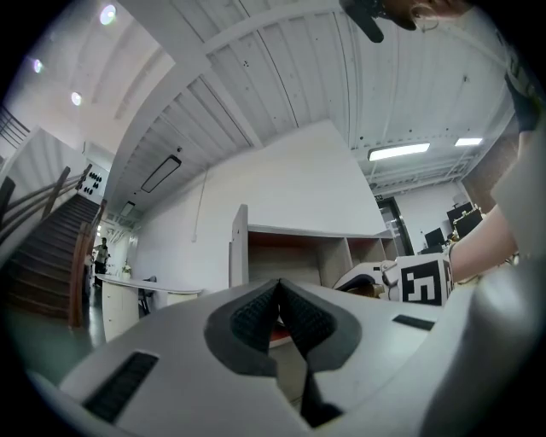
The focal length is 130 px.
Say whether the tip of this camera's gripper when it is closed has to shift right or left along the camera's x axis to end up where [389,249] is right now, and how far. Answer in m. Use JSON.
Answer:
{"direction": "right", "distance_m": 0.685}

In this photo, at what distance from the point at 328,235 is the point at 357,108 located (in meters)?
1.883

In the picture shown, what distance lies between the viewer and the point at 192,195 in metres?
1.797

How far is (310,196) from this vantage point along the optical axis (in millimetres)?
1036

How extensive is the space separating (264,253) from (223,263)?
948 millimetres

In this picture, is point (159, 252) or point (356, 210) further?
point (159, 252)

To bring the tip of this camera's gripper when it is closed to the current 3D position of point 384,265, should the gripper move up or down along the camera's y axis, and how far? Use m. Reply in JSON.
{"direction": "down", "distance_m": 0.027}

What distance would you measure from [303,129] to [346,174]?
2.824ft

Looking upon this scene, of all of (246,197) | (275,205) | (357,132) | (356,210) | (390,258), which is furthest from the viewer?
(357,132)

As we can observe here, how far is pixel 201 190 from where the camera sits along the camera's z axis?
172.1cm

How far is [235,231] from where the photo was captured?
294 millimetres

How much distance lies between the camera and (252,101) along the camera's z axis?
114.0cm

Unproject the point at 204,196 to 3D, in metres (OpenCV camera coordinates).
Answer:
(-0.964, -0.279, 1.639)

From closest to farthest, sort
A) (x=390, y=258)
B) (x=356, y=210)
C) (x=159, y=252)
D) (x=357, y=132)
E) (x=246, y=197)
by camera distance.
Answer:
(x=390, y=258)
(x=356, y=210)
(x=246, y=197)
(x=357, y=132)
(x=159, y=252)

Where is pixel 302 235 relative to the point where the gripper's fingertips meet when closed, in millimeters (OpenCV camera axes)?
(58, -11, 185)

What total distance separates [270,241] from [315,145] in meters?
1.286

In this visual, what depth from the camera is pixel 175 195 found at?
6.859ft

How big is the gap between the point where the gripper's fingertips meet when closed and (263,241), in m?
0.209

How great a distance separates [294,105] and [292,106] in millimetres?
31

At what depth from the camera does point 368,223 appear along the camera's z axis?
31.07 inches

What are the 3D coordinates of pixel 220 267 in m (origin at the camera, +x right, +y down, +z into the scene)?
(-0.513, 0.485, 1.133)

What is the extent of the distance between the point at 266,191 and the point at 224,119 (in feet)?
3.533

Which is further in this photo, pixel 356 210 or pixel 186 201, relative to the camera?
pixel 186 201

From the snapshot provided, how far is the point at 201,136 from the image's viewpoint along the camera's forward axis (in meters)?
1.422

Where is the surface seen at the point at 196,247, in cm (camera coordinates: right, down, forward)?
(-90.9, 35.4, 135.7)

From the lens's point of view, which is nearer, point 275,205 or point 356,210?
point 356,210

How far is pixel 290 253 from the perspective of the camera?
0.409 meters
